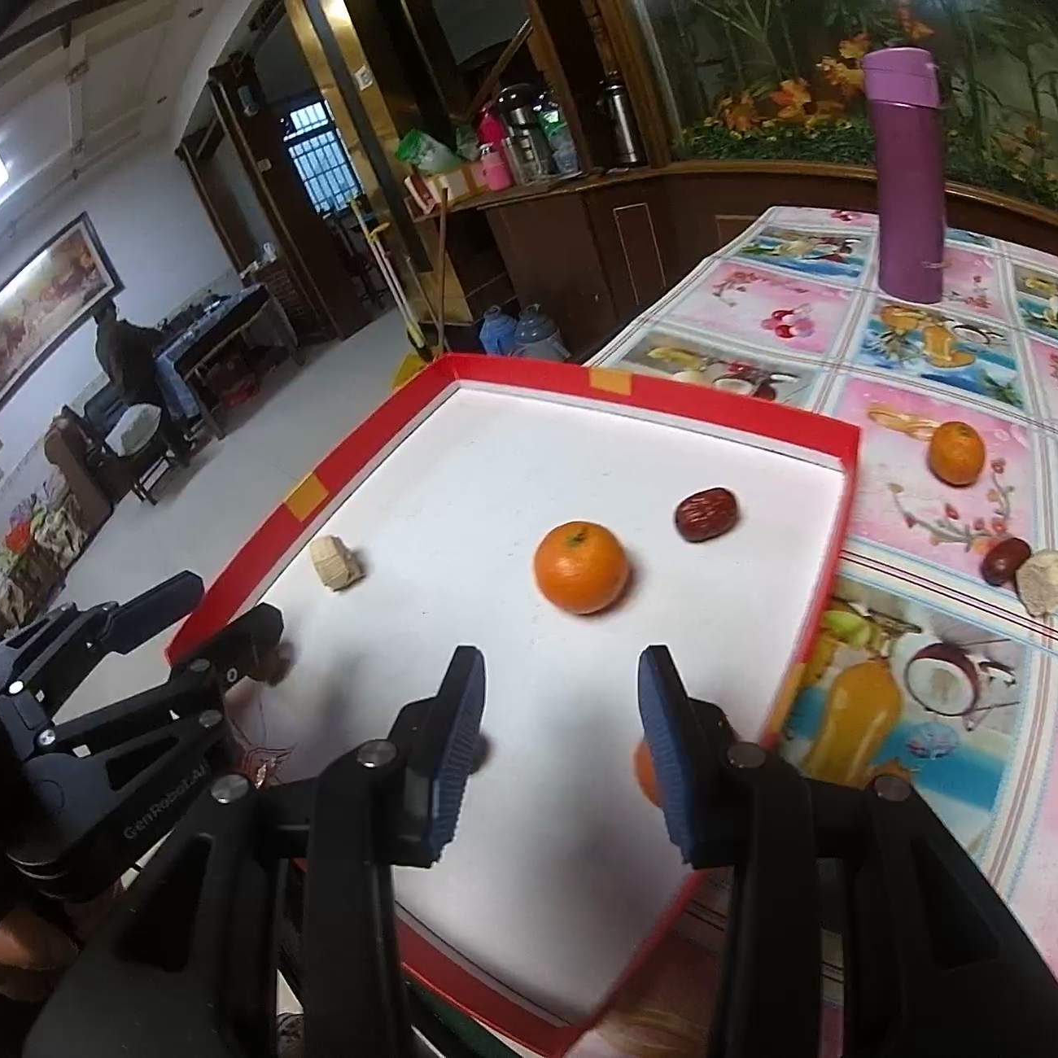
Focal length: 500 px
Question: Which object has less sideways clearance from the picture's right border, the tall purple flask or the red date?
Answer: The tall purple flask.

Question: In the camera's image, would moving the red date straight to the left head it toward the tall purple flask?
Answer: No.

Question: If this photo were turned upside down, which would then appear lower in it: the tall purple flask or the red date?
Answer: The tall purple flask.

